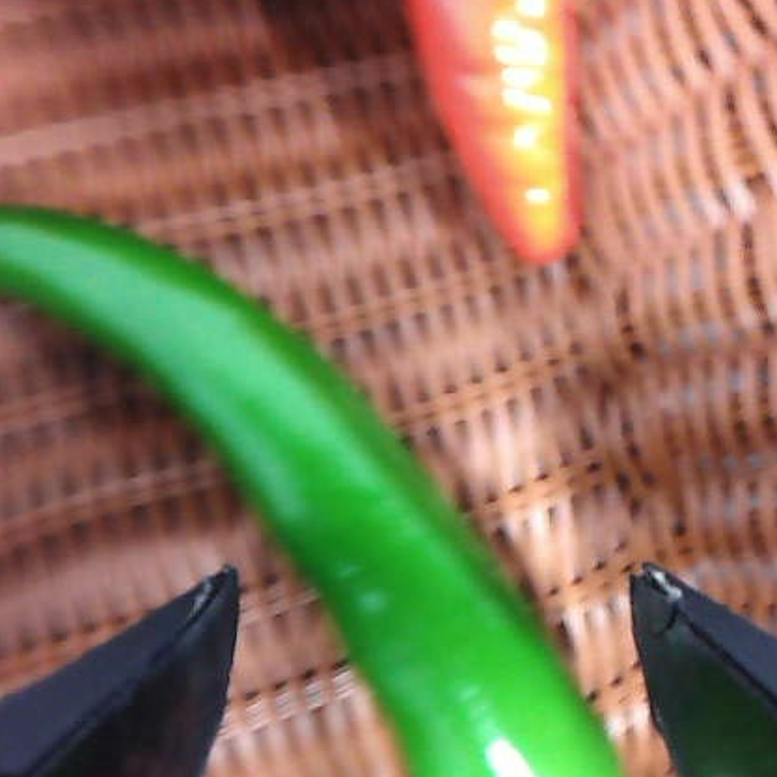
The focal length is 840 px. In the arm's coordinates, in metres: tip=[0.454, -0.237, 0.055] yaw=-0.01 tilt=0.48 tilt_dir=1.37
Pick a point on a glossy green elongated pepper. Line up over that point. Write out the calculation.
Glossy green elongated pepper: pixel (509, 757)
Going straight down, the gripper lands at: (438, 595)
Gap right in the image ~ 0.010 m
Gap up in the image ~ -0.024 m
Image right, in the arm's axes = (cos(yaw), sin(yaw)) = (cos(-0.01), sin(-0.01)) = (1.000, -0.010)
Image up, in the arm's axes = (-sin(yaw), cos(yaw)) = (0.010, 1.000)
Move = gap right * image right + gap up * image up = 0.010 * (1.000, -0.010) + (-0.024) * (0.010, 1.000) = (0.010, -0.024) m
Goal = tip + move = (0.454, -0.237) + (0.010, -0.024) = (0.464, -0.261) m
Distance to move = sqrt(0.010**2 + (-0.024)**2) = 0.026 m
Lined up already (within 0.02 m)? 0.026 >= 0.02, so no
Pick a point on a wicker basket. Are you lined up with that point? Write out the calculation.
Wicker basket: pixel (746, 395)
Going straight down, the gripper lands at: (438, 595)
Gap right in the image ~ 0.051 m
Gap up in the image ~ 0.032 m
Image right, in the arm's axes = (cos(yaw), sin(yaw)) = (cos(-0.01), sin(-0.01)) = (1.000, -0.010)
Image up, in the arm's axes = (-sin(yaw), cos(yaw)) = (0.010, 1.000)
Move = gap right * image right + gap up * image up = 0.051 * (1.000, -0.010) + 0.032 * (0.010, 1.000) = (0.051, 0.031) m
Goal = tip + move = (0.454, -0.237) + (0.051, 0.031) = (0.505, -0.206) m
Distance to move = sqrt(0.051**2 + 0.031**2) = 0.060 m
Lined up (within 0.02 m)? 0.060 >= 0.02, so no
